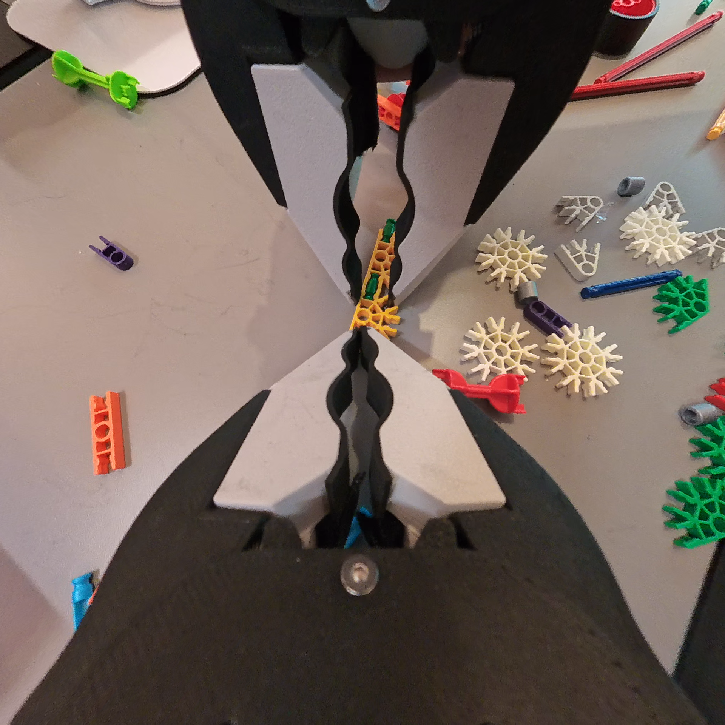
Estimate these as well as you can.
Measure how far the point at (719,471) and the point at (529,354) are from each other. Answer in cm. Round it. Tell me briefly. Roughly 9 centimetres.
camera to the point at (719,471) distance pls
Answer in cm. Round it. Answer in a sentence. The point at (719,471) sits about 14 centimetres away.
Which is farther from the spot the photo was taken from, the point at (695,503) or the point at (315,694)? Answer in a sentence. That would be the point at (695,503).
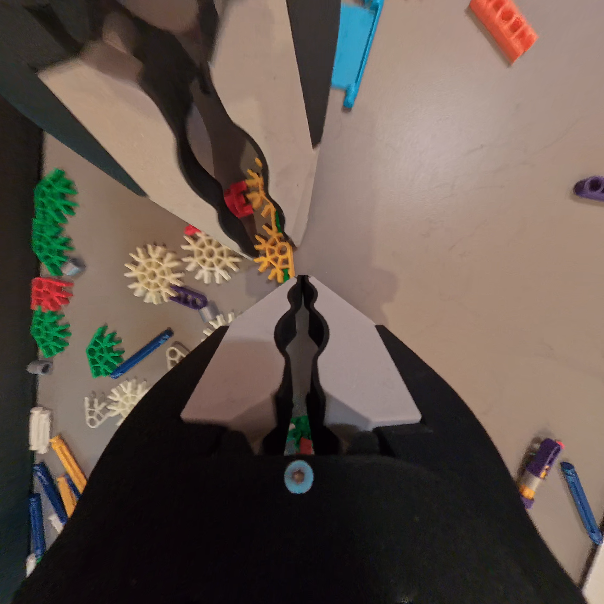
Measure how far the point at (384,79) and the point at (314,273) are from each other. Answer in cm. Round it. Tell me briefly. Roughly 11 centimetres.
camera to the point at (384,79) distance pls
Answer in cm. Round it. Answer in a sentence. The point at (384,79) sits about 14 centimetres away.
Which is farther from the spot the photo was taken from, the point at (335,376) or the point at (455,214)? Answer in a sentence. That would be the point at (455,214).
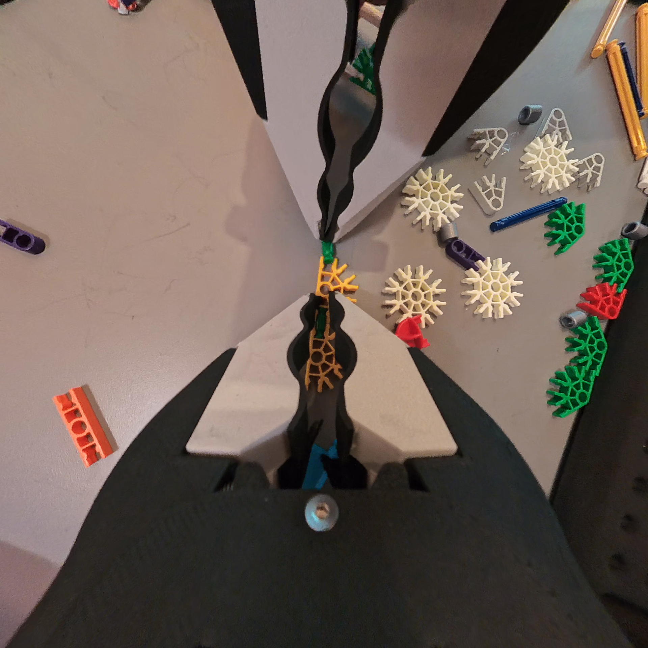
Measure how far the point at (86,46) and the point at (259,436) are from each other. Answer in cm. Round it. Tell me briefly. Roughly 23 centimetres.
camera to the point at (259,436) distance pls
Answer in cm. Round it. Answer in a sentence. The point at (259,436) sits about 7 centimetres away.
Which is farther from the spot the photo was taken from, the point at (436,185) or the point at (349,339)? Answer in a sentence. That would be the point at (436,185).
